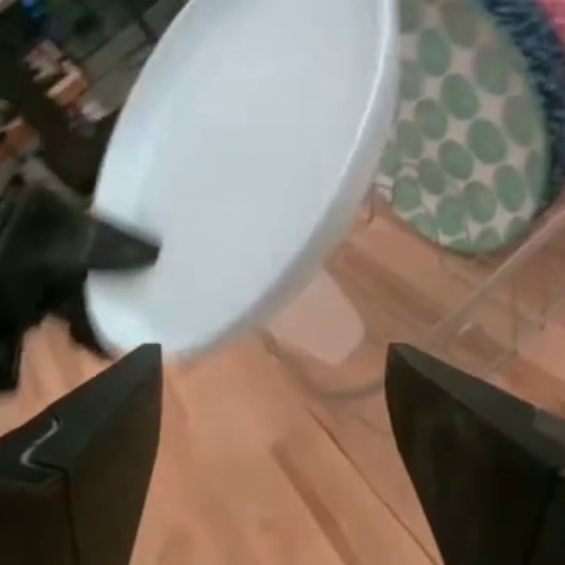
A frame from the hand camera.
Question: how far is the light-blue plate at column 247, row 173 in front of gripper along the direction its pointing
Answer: approx. 133mm

